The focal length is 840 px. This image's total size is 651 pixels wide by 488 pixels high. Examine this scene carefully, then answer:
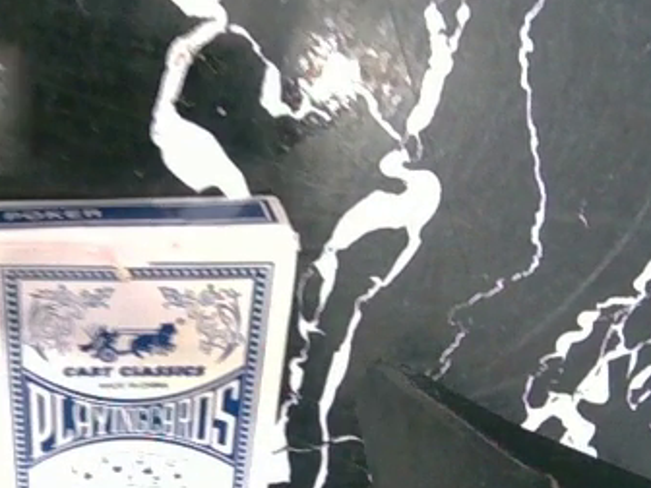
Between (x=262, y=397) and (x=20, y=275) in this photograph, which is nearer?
(x=20, y=275)

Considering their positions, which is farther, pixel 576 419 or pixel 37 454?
pixel 576 419

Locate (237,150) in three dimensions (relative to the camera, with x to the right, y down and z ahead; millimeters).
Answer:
(-19, -20, 178)

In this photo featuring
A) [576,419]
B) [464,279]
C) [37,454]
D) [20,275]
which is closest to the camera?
[20,275]

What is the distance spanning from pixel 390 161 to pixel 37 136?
7.5cm

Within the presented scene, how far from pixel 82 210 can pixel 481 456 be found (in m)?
0.10

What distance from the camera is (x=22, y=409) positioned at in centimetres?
17.3

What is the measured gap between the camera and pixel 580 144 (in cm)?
19.6

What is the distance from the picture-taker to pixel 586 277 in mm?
214

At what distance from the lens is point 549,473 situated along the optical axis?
0.10 meters

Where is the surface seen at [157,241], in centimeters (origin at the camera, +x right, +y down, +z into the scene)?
(-3.3, -0.1, 16.3)

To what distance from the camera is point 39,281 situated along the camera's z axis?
0.526 ft

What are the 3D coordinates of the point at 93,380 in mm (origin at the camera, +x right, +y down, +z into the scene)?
(-49, 29, 174)

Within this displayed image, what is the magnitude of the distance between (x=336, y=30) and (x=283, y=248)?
44 millimetres

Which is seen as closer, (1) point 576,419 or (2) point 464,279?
(2) point 464,279

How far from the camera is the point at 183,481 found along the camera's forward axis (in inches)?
7.56

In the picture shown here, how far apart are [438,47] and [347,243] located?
0.150 ft

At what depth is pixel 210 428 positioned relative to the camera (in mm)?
187

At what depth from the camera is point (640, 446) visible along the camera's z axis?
0.24m

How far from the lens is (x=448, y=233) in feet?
0.65

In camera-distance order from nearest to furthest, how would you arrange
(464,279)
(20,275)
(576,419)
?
1. (20,275)
2. (464,279)
3. (576,419)

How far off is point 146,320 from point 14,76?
5.6 cm
